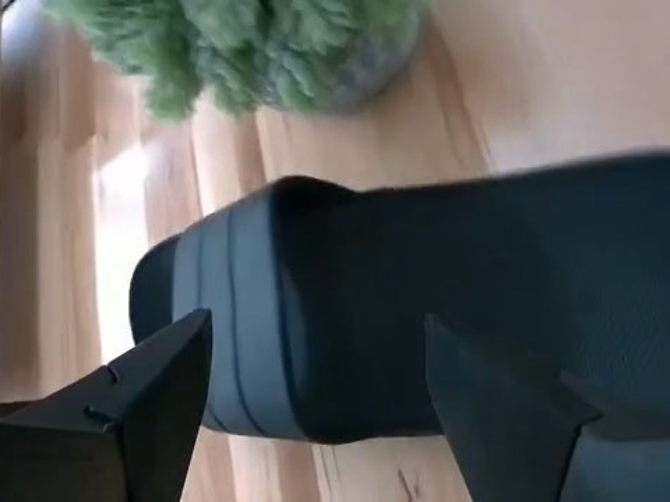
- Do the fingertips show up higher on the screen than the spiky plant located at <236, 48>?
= no
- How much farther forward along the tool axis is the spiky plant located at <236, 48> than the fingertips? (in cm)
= 5.2
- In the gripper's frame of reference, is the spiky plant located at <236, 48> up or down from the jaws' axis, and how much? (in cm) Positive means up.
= 6.8
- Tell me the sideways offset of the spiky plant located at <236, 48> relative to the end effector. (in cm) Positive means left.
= 2.5
